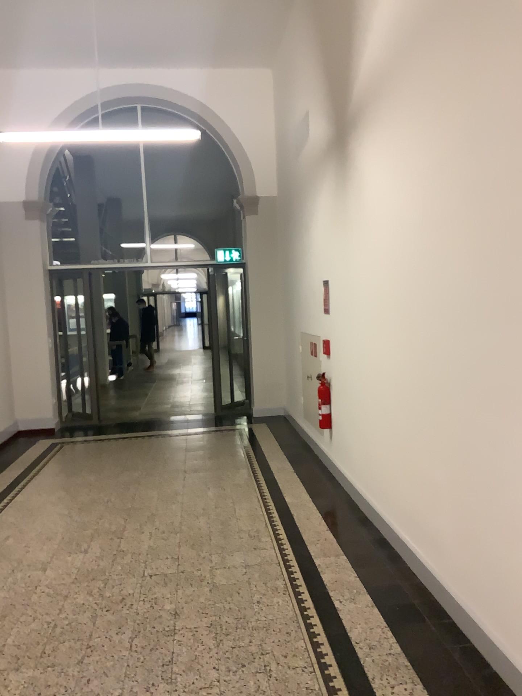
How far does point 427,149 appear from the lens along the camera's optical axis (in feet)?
9.32

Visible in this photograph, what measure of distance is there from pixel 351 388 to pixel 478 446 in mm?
2041

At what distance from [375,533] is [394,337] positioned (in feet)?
4.37

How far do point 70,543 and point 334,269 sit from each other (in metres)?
2.82

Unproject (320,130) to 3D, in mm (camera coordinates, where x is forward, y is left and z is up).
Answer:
(4902, -513, 1767)

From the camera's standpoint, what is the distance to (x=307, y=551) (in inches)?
140

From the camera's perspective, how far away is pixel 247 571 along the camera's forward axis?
11.0ft

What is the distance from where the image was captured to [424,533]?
124 inches

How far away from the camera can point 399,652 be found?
100 inches

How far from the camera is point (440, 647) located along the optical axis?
8.38 feet

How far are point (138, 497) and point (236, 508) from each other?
2.81 ft

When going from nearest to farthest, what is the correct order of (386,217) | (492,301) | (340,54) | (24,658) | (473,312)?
(492,301) < (473,312) < (24,658) < (386,217) < (340,54)

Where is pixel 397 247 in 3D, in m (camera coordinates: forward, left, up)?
(3.37, -0.79, 0.54)

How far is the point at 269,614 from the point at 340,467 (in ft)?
7.16

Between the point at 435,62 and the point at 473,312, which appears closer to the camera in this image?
the point at 473,312

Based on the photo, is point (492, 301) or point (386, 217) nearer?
point (492, 301)

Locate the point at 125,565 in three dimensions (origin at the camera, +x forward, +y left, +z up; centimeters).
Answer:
(350, 81, -135)

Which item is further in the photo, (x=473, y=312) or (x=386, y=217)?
(x=386, y=217)

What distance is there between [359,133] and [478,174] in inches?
70.0

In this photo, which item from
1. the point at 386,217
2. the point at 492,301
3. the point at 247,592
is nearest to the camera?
the point at 492,301

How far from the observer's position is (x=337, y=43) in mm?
4375

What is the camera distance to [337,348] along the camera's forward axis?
482 centimetres

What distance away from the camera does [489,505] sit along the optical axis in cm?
241
